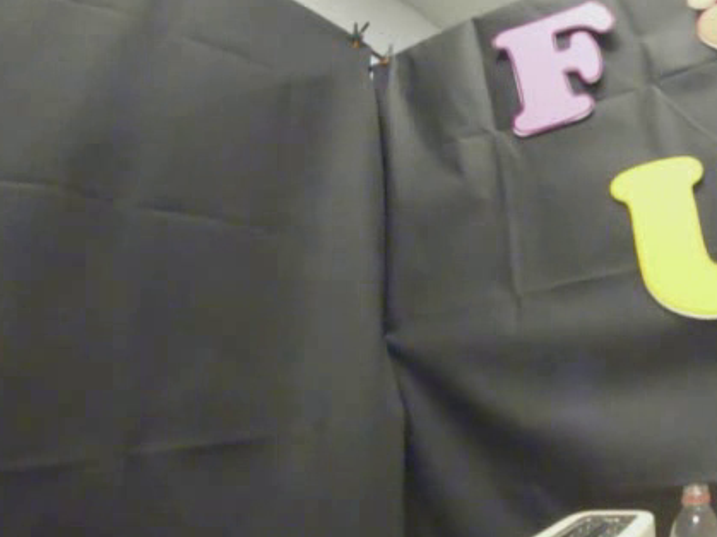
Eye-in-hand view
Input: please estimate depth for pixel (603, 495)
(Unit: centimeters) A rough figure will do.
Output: ~75 centimeters.
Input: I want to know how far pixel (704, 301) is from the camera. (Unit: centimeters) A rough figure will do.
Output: ~72 centimeters.
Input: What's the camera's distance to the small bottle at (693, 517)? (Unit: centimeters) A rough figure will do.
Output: ~46 centimeters.
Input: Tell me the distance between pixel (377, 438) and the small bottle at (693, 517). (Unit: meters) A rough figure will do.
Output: ~0.63 meters.
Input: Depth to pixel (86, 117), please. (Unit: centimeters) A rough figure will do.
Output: ~80 centimeters.
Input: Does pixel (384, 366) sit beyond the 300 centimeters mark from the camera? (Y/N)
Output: N.
